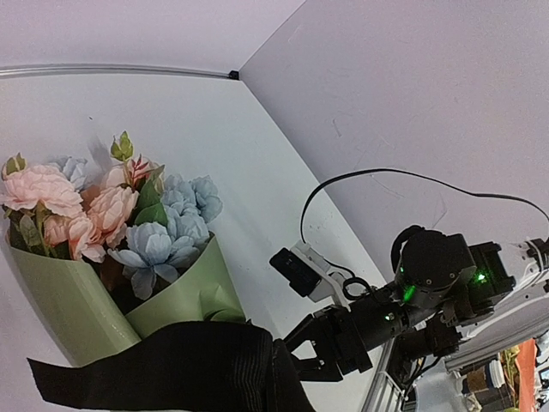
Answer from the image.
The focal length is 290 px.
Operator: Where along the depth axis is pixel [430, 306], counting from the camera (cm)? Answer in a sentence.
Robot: From the viewpoint of this photo, pixel [430, 306] is 22.8 cm away.
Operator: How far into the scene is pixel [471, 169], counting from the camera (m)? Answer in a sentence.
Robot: Along the camera's viewing axis, pixel [471, 169] is 0.543 m out.
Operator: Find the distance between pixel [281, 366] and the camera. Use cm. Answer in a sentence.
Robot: Along the camera's viewing axis, pixel [281, 366] is 7.2 cm out.
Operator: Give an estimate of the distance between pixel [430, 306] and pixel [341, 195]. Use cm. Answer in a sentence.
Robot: From pixel [430, 306] to pixel [341, 195] it is 50.7 cm.
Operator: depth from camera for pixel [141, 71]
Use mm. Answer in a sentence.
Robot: From the viewpoint of this photo, pixel [141, 71] is 483 mm away.
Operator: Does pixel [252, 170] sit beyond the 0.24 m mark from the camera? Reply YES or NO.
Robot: YES
